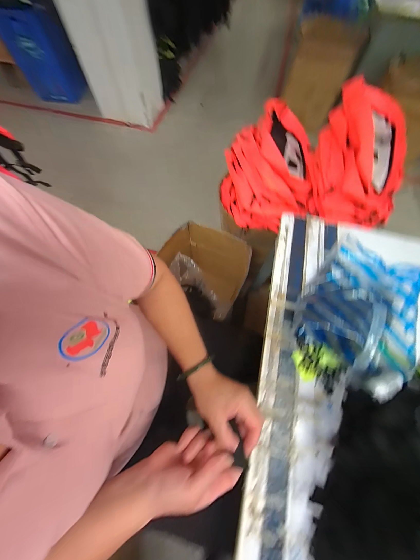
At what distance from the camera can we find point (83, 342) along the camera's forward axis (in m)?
0.186

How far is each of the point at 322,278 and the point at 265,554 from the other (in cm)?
51.7

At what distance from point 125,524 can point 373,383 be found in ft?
1.422

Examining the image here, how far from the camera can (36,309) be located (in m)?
0.143

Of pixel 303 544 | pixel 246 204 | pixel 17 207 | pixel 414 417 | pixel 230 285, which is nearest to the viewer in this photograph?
pixel 17 207

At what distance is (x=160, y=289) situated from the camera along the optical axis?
32.1 cm

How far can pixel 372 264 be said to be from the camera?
0.430 metres

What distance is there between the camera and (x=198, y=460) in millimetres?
271

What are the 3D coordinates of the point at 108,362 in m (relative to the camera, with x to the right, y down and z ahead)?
(-0.115, 0.094, 0.216)

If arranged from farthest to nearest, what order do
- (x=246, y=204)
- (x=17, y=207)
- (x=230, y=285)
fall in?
(x=230, y=285), (x=246, y=204), (x=17, y=207)

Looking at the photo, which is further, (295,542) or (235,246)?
(235,246)

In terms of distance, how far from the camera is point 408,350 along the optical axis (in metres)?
0.366

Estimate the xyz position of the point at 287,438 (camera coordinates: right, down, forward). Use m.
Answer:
(0.149, 0.306, 0.366)

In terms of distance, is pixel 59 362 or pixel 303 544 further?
pixel 303 544

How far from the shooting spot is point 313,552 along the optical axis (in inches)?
11.86

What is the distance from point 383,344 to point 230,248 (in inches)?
33.01

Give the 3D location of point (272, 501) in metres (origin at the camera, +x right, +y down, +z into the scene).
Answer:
(0.110, 0.391, 0.335)

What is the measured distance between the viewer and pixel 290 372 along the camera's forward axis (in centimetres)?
41.8

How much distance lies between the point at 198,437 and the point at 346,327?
1.131 feet

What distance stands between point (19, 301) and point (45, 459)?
14.4cm

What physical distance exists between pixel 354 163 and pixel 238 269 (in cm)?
72.8

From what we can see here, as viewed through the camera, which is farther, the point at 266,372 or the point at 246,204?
the point at 246,204

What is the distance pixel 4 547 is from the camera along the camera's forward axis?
144mm
